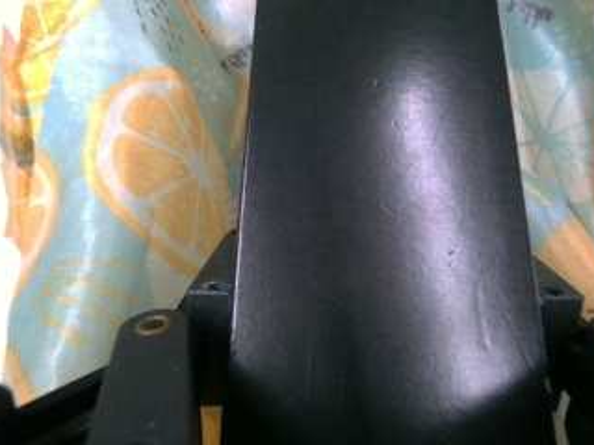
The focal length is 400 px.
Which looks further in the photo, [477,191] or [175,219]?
[175,219]

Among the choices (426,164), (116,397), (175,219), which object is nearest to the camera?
(116,397)

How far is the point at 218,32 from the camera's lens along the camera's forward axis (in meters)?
0.149

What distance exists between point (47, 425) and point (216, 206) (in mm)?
76

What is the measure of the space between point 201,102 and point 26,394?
9.5 centimetres

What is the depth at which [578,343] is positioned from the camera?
0.067 meters

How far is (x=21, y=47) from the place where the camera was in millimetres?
147

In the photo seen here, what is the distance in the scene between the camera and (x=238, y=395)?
0.066 meters

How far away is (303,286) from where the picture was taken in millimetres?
70

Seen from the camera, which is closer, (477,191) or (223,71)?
(477,191)

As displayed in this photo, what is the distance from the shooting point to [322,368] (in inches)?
2.59

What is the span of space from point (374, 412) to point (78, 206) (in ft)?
0.344

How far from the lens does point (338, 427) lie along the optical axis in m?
0.063

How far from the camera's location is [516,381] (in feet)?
0.206

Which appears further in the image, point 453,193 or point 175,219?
point 175,219

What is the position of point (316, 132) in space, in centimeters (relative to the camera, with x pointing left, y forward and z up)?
(-0.4, 7.8, 1.7)

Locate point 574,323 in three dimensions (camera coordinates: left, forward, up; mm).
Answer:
(-50, 69, -18)

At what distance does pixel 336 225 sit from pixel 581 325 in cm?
4.8

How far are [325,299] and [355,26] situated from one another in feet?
0.187

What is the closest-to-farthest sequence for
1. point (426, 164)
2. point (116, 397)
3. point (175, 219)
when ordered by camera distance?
point (116, 397) → point (426, 164) → point (175, 219)

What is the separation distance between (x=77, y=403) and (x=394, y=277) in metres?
0.056

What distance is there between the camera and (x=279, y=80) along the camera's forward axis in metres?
0.082

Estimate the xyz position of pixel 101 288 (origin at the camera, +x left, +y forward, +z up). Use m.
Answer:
(0.056, 0.119, -0.019)
